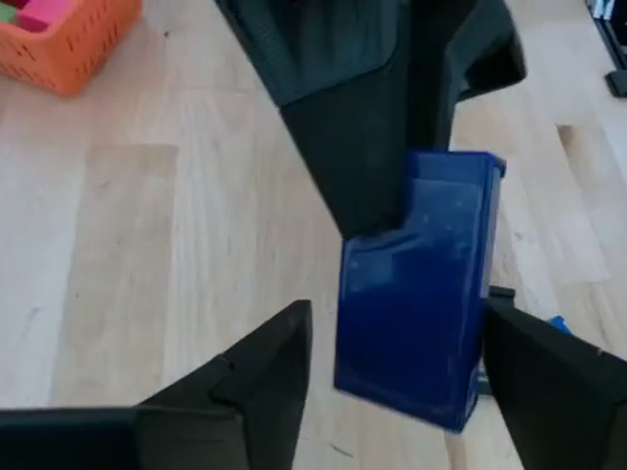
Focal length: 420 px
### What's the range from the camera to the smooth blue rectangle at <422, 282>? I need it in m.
0.088 meters.

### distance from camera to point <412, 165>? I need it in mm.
89 millimeters.

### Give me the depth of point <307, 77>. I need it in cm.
9.2 centimeters.

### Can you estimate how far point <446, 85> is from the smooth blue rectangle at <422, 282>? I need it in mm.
55 millimeters.

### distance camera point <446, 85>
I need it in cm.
10.9 centimeters.

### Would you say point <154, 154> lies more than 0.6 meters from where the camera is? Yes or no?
No.

